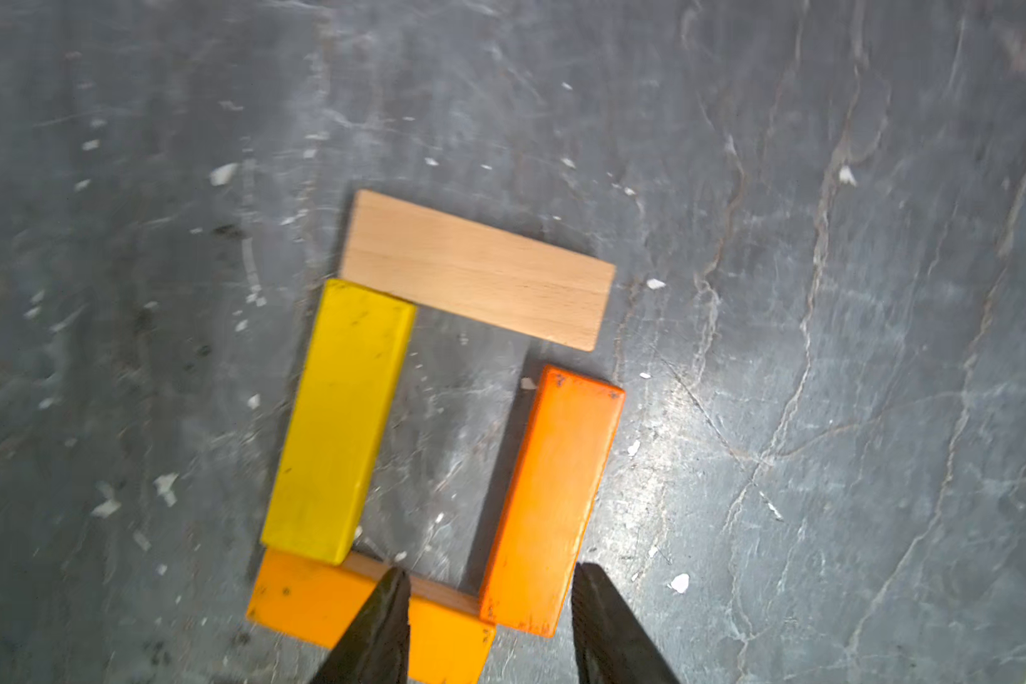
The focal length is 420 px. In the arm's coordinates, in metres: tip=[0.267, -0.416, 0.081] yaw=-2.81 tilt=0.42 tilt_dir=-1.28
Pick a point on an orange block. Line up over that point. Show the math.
Orange block: pixel (549, 500)
Spot straight below the gripper: (487, 490)
Offset right in the picture ≈ 0.021 m
Offset up in the picture ≈ 0.001 m
Picture right, in the arm's axes = (cos(yaw), sin(yaw)) = (cos(-2.81), sin(-2.81)) = (-0.946, -0.326)
Picture up, in the arm's axes = (-sin(yaw), cos(yaw)) = (0.326, -0.946)
Move = offset right × picture right + offset up × picture up = 0.021 × (-0.946, -0.326) + 0.001 × (0.326, -0.946) = (-0.020, -0.008) m
Target = tip + move = (0.267, -0.416) + (-0.020, -0.008) = (0.247, -0.424) m
Length of the move = √((-0.020)² + (-0.008)²) = 0.022 m
Lined up before the move (within 0.02 m)? 0.022 ≥ 0.02, so no
